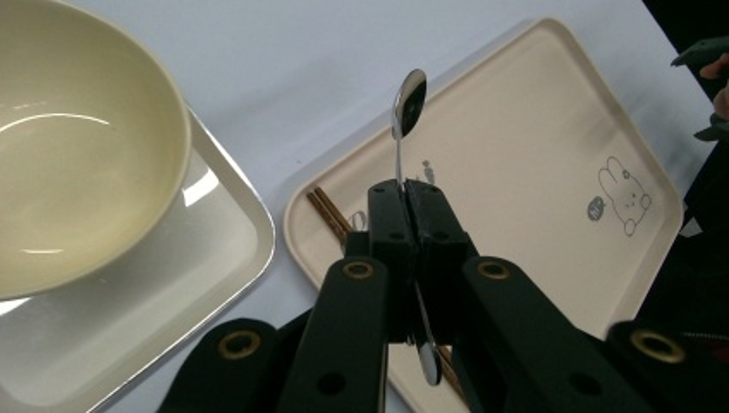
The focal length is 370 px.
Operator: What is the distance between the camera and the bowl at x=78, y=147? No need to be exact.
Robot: 0.19 meters
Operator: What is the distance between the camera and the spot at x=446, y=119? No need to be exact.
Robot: 0.31 meters
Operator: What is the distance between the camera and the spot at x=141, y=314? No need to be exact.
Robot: 0.19 meters
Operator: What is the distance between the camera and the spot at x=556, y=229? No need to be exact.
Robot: 0.34 meters
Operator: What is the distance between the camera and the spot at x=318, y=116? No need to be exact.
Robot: 0.27 meters
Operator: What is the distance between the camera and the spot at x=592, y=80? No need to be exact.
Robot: 0.40 meters
